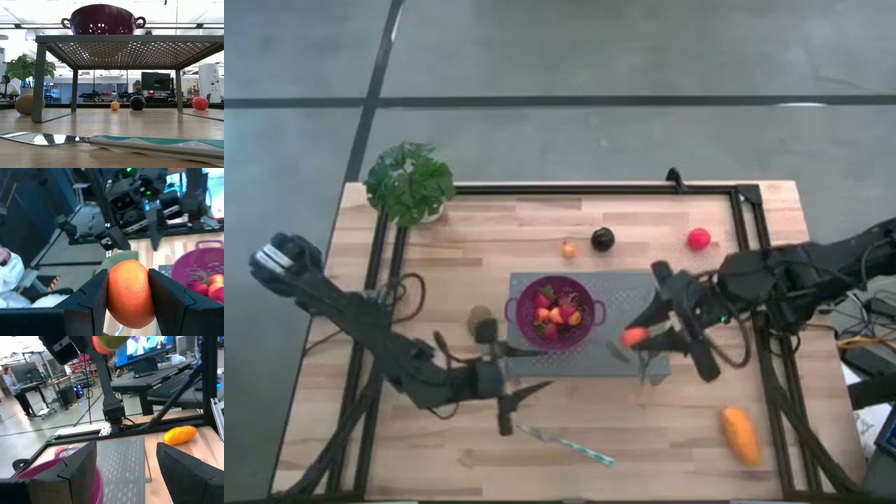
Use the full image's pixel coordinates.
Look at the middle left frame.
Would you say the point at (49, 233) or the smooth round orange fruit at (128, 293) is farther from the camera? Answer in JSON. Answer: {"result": "point at (49, 233)"}
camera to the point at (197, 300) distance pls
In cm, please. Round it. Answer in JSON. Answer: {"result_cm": 6}
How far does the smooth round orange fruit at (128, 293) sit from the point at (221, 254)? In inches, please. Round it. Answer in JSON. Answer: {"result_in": 11}
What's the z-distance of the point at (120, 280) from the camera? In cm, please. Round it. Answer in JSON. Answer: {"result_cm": 9}
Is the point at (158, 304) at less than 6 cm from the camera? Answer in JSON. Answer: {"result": false}
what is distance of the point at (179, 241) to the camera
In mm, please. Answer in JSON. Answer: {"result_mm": 625}
